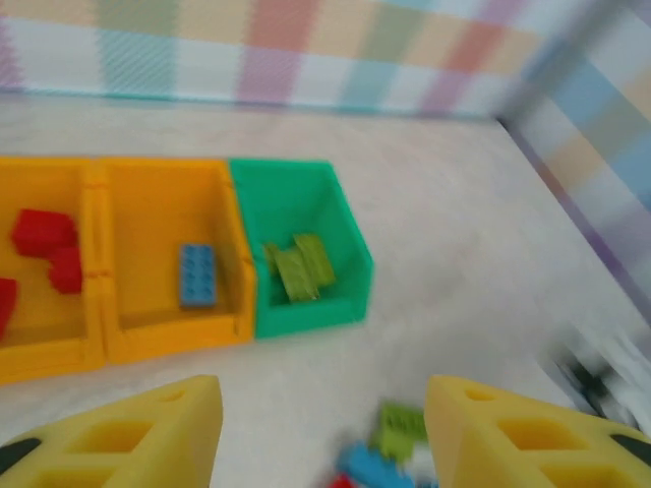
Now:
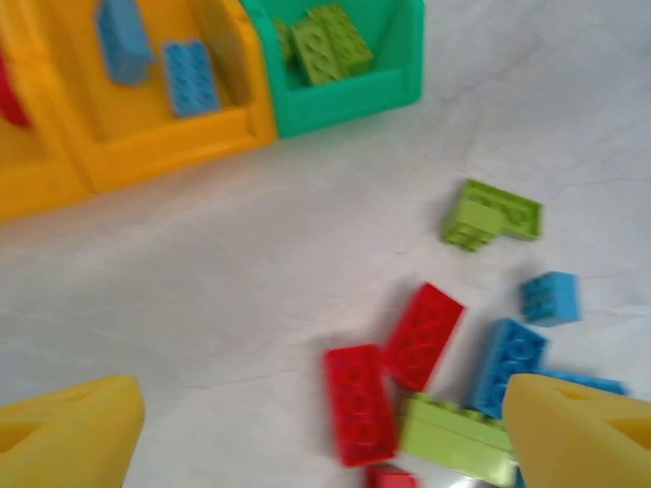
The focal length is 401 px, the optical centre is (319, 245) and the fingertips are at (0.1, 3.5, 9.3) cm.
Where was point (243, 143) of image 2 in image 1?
[227, 339]
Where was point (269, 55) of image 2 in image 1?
[260, 287]
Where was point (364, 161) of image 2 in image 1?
[315, 361]
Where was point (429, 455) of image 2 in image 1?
out of view
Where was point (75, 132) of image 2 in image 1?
[111, 323]
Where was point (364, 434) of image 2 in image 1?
out of view
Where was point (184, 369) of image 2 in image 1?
out of view
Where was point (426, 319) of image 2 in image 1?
out of view
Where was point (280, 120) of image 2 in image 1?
[258, 327]
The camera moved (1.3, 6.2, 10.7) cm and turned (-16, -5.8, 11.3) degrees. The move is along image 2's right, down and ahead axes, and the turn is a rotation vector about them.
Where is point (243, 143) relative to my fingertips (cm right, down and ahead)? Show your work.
In image 1: (227, 339)
Lens distortion: small
Without the rotation = (227, 339) rotated by (16, 5.8, -11.3) degrees = (279, 237)
Parallax in y = 237 - 143 = 94 px
Pixels from centre = 237 - 245 = -8 px
Depth = (focal length · move down - pixels from centre · move ahead) / parallax = (401 · 6.2 - (-8) · 10.7) / 94 = (2486.2 - (-85.6)) / 94 = 2571.8 / 94 = 27.4 cm
Right of the camera = (x - centre x) · depth / focal length = (243 - 319) · 27.4 / 401 = -5.2 cm
Down from the camera = (y - centre y) · depth / focal length = (143 - 245) · 27.4 / 401 = -7.0 cm
Offset = (right, down, depth) - fingertips = (-5.2, -7.0, 27.4) - (0.1, 3.5, 9.3) = (-5.3, -10.5, 18.1) cm
Between the fingers? no
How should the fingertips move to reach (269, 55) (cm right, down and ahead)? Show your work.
In image 1: (260, 287)
Lens distortion: small
Without the rotation = (260, 287) rotated by (16, 5.8, -11.3) degrees = (299, 182)
Parallax in y = 182 - 55 = 127 px
Pixels from centre = 182 - 245 = -63 px
Depth = (focal length · move down - pixels from centre · move ahead) / parallax = (401 · 6.2 - (-63) · 10.7) / 127 = (2486.2 - (-674.1)) / 127 = 3160.3 / 127 = 24.9 cm
Right of the camera = (x - centre x) · depth / focal length = (269 - 319) · 24.9 / 401 = -3.1 cm
Down from the camera = (y - centre y) · depth / focal length = (55 - 245) · 24.9 / 401 = -11.8 cm
Offset = (right, down, depth) - fingertips = (-3.1, -11.8, 24.9) - (0.1, 3.5, 9.3) = (-3.2, -15.3, 15.6) cm
Between the fingers? no
